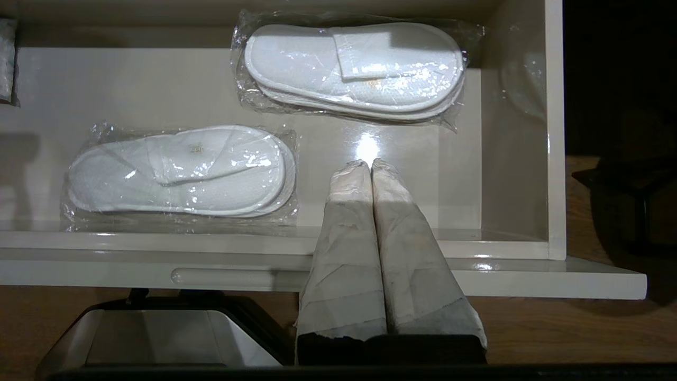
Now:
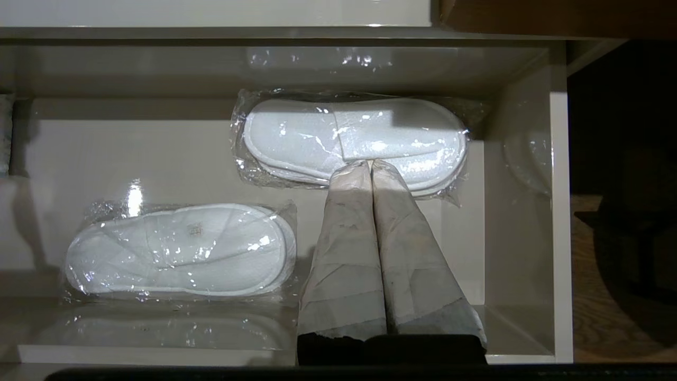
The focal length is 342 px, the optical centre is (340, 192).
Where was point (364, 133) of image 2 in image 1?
[363, 53]
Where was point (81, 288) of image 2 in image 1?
[84, 206]
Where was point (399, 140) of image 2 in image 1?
[397, 60]
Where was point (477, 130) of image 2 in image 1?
[474, 57]
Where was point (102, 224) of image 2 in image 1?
[104, 145]
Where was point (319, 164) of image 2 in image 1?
[319, 85]
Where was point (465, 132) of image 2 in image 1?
[462, 53]
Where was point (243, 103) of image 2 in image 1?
[243, 25]
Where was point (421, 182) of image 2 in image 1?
[419, 103]
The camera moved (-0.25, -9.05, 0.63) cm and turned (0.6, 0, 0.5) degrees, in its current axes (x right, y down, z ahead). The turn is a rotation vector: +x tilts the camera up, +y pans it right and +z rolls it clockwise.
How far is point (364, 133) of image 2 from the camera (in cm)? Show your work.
In image 1: (363, 53)
Lens distortion: small
Corrected for the turn = (363, 53) rotated by (-0.6, 0, -0.5) degrees = (362, 57)
Disparity in y = 57 − 133 = -76 px
Pixels from centre = 57 − 192 = -135 px
Depth = (focal length × move down − pixels from centre × move ahead) ÷ disparity = (342 × (-9.05) − (-135) × 0.63) ÷ (-76) = (-3095.1 − (-85.05)) ÷ (-76) = -3010.05 ÷ (-76) = 39.6 cm
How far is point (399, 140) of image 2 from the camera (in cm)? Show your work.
In image 1: (397, 60)
Lens distortion: small
Corrected for the turn = (397, 60) rotated by (-0.6, 0, -0.5) degrees = (396, 64)
Disparity in y = 64 − 140 = -76 px
Pixels from centre = 64 − 192 = -128 px
Depth = (focal length × move down − pixels from centre × move ahead) ÷ disparity = (342 × (-9.05) − (-128) × 0.63) ÷ (-76) = (-3095.1 − (-80.64)) ÷ (-76) = -3014.46 ÷ (-76) = 39.7 cm
